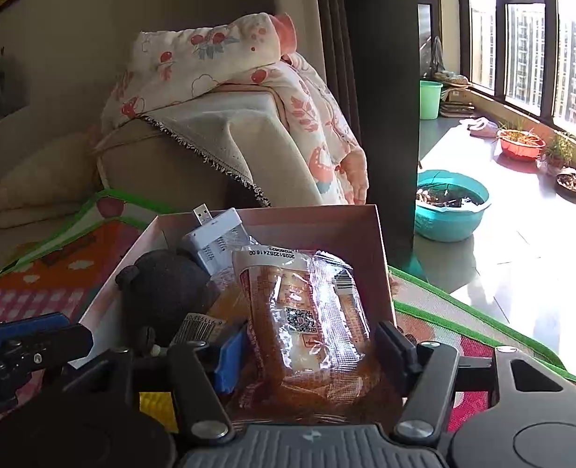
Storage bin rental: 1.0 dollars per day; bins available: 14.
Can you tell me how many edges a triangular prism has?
Nine edges

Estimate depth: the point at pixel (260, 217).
around 28.9 centimeters

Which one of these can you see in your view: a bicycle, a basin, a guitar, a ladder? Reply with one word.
Basin

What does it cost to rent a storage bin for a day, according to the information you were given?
1.0 dollars

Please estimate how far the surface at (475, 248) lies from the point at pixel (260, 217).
around 113.8 centimeters

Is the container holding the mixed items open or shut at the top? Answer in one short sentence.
It is open at the top.

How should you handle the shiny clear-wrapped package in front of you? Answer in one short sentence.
Grip it gently but firmly, since the slick plastic wrapping could slip or tear.

